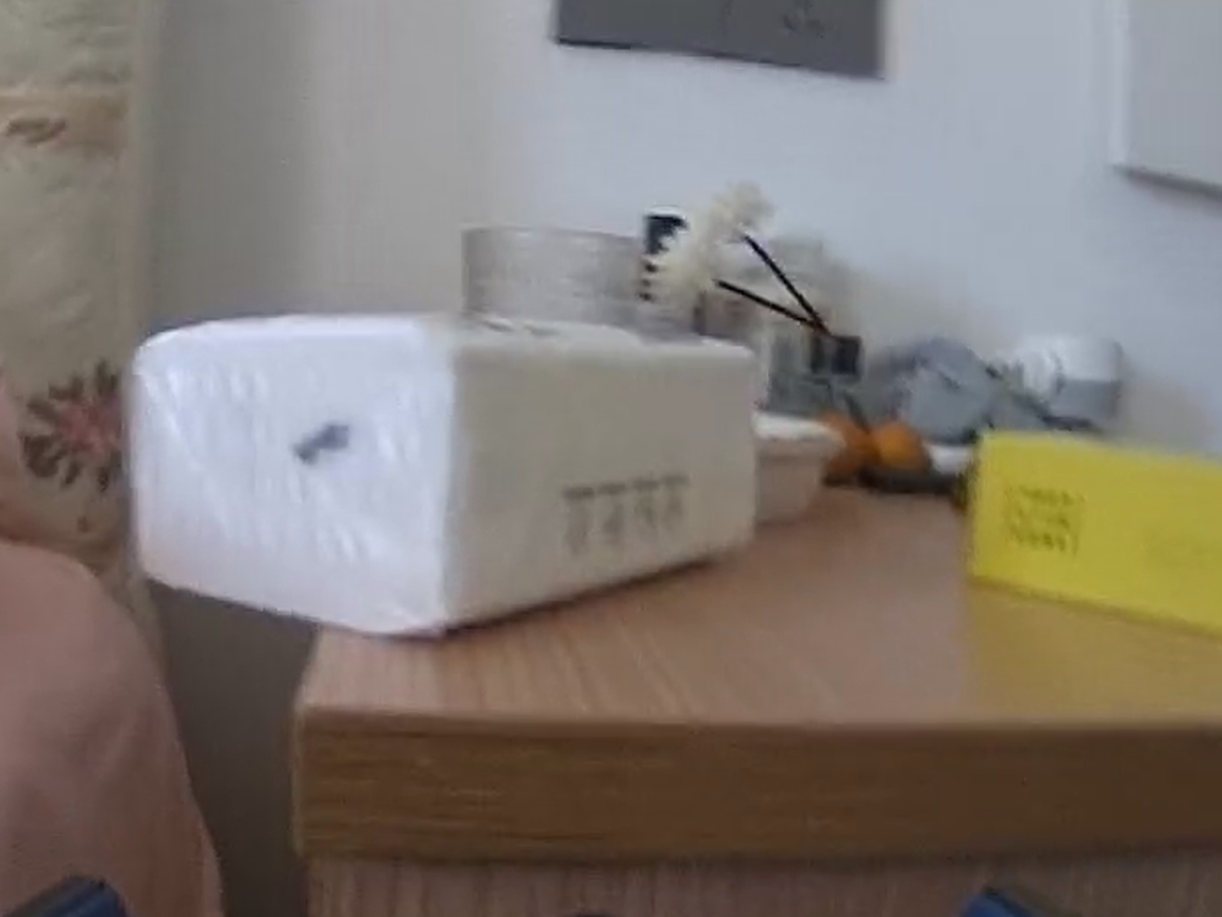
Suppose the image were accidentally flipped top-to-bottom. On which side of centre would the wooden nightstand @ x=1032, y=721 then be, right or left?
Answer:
right
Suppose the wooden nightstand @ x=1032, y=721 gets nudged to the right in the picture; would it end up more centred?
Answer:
no
